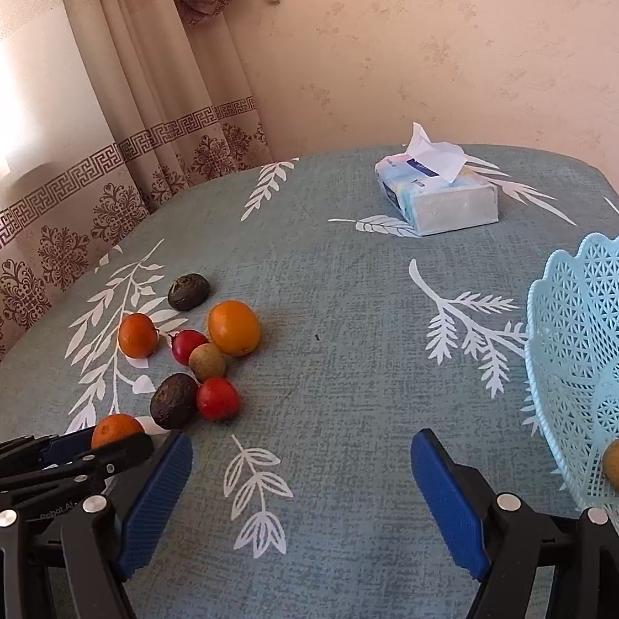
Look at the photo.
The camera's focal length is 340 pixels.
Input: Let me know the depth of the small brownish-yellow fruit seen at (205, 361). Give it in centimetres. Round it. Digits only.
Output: 22
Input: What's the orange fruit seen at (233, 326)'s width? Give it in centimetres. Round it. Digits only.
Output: 4
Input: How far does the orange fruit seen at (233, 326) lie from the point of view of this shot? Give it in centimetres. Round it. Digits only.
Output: 23
